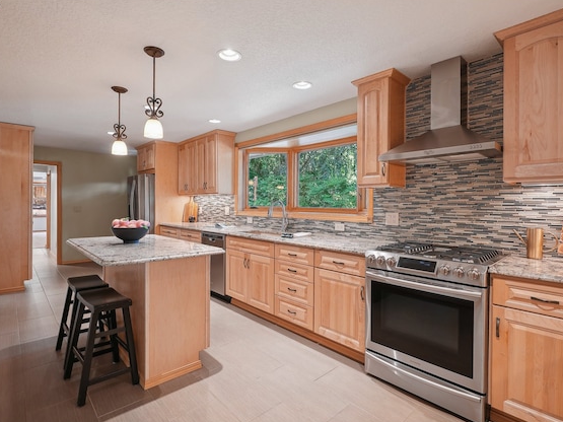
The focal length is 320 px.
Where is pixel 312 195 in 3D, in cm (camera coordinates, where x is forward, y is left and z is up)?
(397, -39, 20)

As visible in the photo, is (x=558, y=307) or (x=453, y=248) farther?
(x=453, y=248)

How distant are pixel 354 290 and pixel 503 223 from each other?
1175 millimetres

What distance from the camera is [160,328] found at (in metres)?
2.20

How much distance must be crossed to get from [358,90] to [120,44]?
6.22 feet

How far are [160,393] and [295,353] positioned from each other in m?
1.08

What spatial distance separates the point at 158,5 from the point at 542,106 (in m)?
2.31

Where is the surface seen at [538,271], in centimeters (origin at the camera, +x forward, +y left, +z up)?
(174, -139, -33)

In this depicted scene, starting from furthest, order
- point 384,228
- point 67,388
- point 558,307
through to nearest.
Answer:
point 384,228 > point 67,388 > point 558,307

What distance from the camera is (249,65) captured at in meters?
2.51

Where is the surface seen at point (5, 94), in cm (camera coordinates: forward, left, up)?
(319, 280, 118)

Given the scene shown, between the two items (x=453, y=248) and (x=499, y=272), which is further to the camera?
(x=453, y=248)

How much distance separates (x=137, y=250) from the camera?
226 centimetres

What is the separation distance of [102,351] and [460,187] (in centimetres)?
299

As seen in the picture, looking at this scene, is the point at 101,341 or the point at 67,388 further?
the point at 101,341

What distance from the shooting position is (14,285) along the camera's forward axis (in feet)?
14.4

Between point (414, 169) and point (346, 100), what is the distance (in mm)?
1040

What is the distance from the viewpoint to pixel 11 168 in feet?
14.2

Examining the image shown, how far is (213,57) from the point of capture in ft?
7.77

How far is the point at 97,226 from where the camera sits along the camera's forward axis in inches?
268

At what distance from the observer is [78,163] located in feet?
21.4

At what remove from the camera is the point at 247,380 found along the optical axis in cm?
224

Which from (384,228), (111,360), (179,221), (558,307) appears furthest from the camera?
(179,221)
